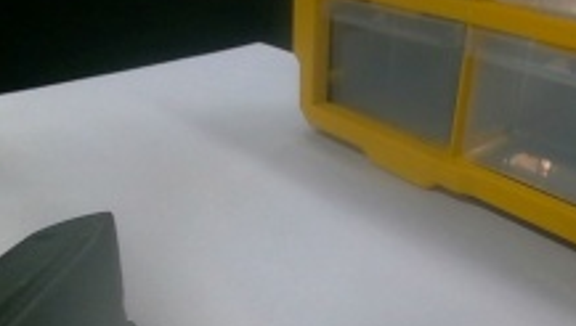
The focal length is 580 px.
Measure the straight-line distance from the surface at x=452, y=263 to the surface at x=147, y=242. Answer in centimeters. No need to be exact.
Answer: 16 centimeters
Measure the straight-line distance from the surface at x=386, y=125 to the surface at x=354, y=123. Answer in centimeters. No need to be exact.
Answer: 2 centimeters
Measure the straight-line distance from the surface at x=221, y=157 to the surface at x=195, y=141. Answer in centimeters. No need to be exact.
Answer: 3 centimeters
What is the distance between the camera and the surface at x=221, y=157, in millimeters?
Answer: 408 millimeters
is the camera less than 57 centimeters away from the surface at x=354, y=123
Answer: yes
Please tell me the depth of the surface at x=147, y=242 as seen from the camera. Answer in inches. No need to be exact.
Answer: 12 inches
